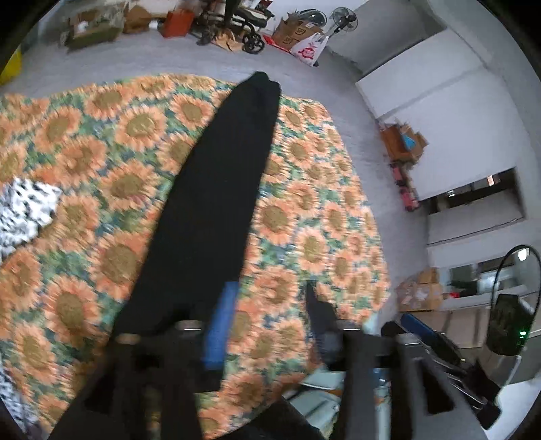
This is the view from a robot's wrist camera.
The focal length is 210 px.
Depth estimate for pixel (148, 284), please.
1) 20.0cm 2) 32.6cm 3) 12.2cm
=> 1
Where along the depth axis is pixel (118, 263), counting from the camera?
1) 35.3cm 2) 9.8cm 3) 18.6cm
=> 3
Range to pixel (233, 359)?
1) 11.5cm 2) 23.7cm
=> 2
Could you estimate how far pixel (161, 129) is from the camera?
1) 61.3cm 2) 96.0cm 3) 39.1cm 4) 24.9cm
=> 4
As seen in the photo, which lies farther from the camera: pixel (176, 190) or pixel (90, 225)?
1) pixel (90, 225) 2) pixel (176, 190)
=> 2
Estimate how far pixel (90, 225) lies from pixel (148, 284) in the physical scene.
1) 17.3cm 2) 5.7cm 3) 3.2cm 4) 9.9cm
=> 4
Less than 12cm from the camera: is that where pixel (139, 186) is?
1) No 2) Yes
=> 1
